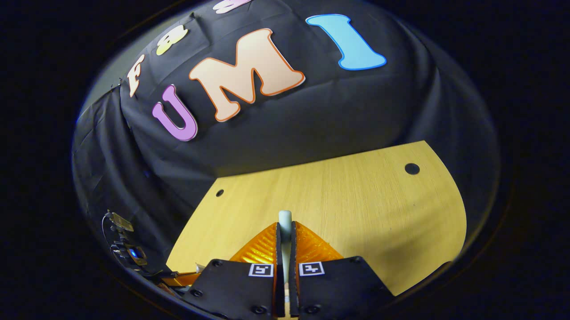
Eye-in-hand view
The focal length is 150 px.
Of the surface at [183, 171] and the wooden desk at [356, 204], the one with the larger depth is the surface at [183, 171].
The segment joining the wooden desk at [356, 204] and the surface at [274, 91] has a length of 19.0 in.
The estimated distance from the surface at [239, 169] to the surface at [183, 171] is 17.9 in.
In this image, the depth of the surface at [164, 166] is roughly 29.6 in.
